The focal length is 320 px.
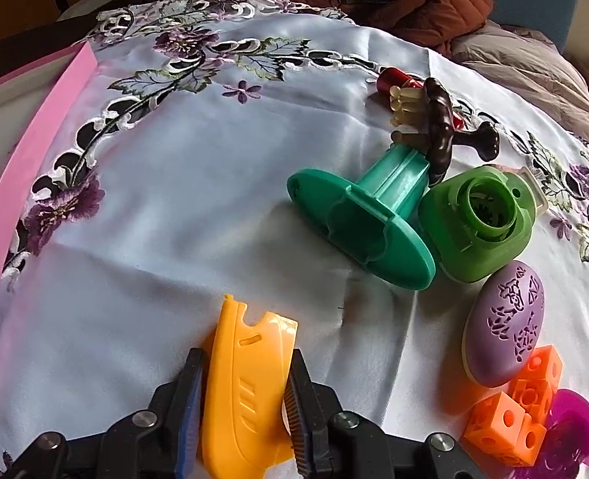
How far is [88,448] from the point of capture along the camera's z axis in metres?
0.06

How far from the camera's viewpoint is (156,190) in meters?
0.16

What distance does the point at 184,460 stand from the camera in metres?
0.06

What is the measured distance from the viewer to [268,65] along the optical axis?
0.757ft

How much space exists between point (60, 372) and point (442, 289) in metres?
0.18

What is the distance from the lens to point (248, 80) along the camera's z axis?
21.5 cm

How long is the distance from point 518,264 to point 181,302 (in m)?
0.17

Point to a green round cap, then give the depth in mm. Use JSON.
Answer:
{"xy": [481, 223], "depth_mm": 124}

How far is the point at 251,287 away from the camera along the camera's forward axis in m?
0.14

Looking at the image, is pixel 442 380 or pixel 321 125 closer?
pixel 442 380

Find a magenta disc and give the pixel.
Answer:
(569, 442)

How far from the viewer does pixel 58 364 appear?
0.336 feet

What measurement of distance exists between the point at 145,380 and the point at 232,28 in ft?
1.05

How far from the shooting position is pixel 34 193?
0.15 metres

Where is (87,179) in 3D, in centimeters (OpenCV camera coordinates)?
(-12.0, -3.9, 16.0)

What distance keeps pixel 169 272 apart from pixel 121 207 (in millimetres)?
49

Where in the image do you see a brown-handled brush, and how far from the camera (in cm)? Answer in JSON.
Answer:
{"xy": [439, 124], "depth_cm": 14.1}

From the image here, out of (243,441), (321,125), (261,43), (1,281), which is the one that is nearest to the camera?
(243,441)

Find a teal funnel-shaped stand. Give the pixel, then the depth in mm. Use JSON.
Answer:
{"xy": [366, 218], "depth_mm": 129}

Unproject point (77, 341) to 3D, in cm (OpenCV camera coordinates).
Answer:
(-9.2, 4.2, 11.0)

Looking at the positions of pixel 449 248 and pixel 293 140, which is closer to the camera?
pixel 449 248
